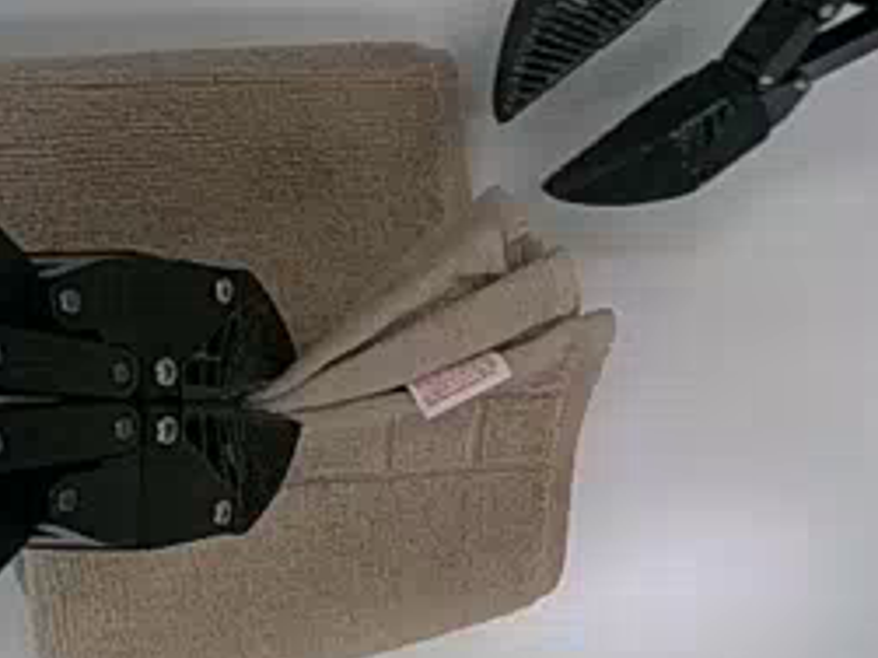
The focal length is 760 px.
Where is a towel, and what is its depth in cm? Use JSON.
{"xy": [260, 159], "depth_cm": 25.4}
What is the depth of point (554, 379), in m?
0.29
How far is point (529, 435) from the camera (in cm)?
30.1
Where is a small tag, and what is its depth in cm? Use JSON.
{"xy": [445, 390], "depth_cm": 25.8}
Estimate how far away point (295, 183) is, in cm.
26.0
